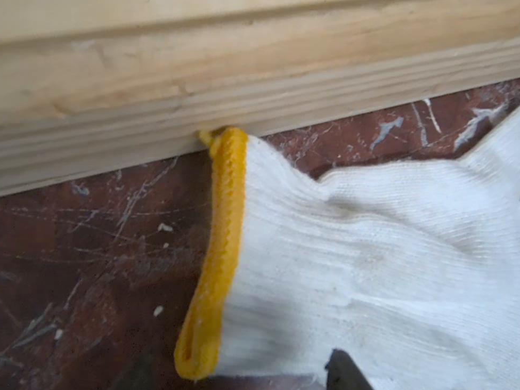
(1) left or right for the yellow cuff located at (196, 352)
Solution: I'd say left.
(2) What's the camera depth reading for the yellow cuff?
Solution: Roughly 10.4 centimeters.
